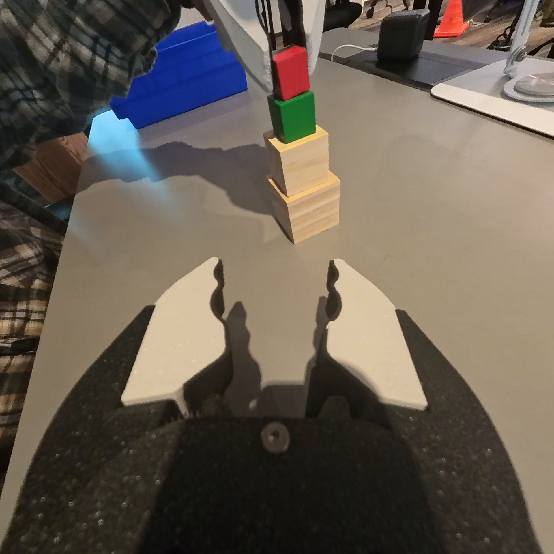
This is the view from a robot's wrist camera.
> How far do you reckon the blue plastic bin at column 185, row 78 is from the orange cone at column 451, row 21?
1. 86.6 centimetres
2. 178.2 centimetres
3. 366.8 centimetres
3
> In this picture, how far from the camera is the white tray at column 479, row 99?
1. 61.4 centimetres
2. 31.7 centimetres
2
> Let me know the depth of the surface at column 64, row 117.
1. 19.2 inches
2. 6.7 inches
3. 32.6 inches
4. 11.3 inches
4
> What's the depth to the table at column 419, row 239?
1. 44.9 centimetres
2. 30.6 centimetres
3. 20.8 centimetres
3
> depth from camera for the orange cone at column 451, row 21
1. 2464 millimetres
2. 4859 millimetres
1
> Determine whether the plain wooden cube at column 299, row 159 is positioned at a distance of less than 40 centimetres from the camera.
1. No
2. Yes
2
